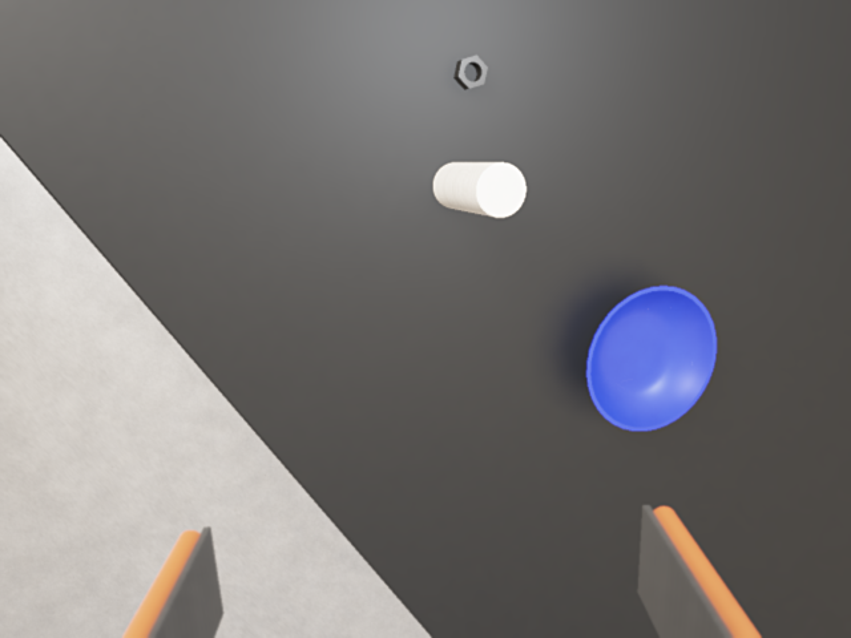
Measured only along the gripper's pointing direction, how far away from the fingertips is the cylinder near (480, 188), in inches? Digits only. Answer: 11.5
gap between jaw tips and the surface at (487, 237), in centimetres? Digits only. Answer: 38.6
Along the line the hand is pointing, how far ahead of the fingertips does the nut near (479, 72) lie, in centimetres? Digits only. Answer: 37.9
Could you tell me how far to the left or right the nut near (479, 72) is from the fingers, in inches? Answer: right 1.8
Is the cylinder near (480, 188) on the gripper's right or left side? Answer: right
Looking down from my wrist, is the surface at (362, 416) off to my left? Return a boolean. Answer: true
